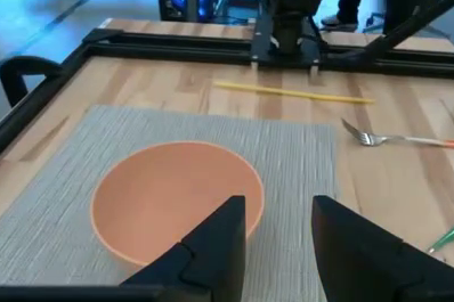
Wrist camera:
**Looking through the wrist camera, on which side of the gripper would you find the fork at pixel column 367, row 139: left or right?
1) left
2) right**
2

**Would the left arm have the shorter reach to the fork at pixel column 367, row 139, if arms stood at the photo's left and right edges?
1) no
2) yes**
1

